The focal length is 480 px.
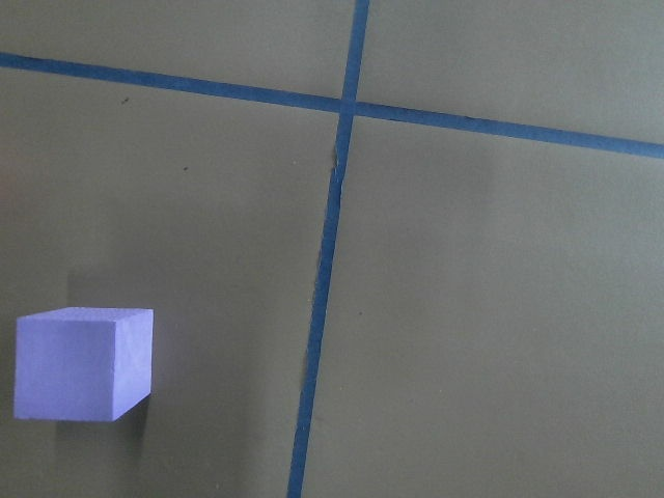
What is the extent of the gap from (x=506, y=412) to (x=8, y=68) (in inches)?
17.07

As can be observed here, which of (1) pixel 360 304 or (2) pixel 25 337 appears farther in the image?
(1) pixel 360 304

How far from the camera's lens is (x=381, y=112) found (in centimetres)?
34.4

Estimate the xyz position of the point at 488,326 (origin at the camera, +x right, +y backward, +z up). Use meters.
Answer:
(0.111, -0.345, -0.057)

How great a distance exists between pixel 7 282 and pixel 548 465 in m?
0.409

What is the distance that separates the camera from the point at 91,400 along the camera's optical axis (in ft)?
0.917

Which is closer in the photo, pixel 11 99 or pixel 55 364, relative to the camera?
pixel 55 364

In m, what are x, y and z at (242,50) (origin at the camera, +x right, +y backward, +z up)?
(-0.065, -0.343, 0.141)

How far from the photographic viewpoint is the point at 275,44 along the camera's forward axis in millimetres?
344

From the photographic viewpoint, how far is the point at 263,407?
0.342 meters

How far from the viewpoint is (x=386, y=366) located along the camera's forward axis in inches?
13.53

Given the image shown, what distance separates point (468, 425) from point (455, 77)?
0.251 metres

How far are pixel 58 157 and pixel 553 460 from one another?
41.6 centimetres

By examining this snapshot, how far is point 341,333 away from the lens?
34.3 centimetres

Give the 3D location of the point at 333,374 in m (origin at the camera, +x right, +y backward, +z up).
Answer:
(0.000, -0.343, -0.091)

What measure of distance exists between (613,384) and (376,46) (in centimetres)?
29.8

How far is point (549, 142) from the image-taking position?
0.346 m

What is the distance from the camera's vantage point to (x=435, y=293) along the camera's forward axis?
1.130 ft

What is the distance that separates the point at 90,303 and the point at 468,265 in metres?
0.271

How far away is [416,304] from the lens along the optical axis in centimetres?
34.4

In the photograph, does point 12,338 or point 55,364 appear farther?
point 12,338
